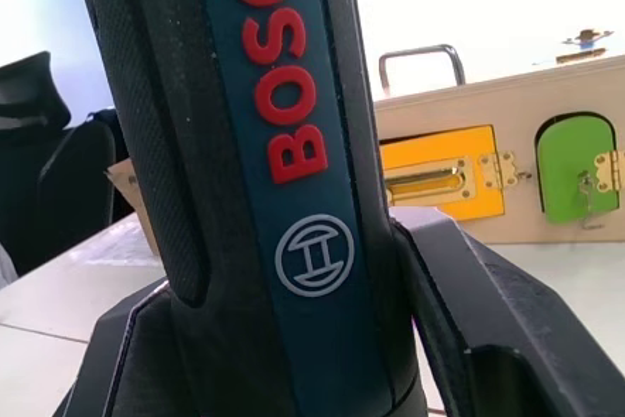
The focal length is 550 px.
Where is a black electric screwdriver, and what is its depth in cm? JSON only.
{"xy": [224, 12], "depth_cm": 6.0}
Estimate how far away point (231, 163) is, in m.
0.064
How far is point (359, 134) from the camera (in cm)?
6.8
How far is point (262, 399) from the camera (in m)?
0.076
